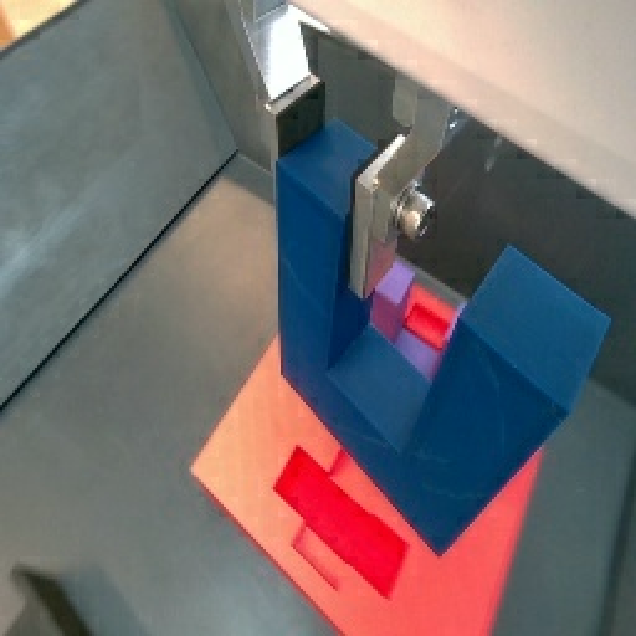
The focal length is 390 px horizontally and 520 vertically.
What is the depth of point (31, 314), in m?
0.411
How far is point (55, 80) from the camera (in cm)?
43.4
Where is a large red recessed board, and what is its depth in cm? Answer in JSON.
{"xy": [269, 450], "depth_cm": 32.1}
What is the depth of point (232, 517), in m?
0.311
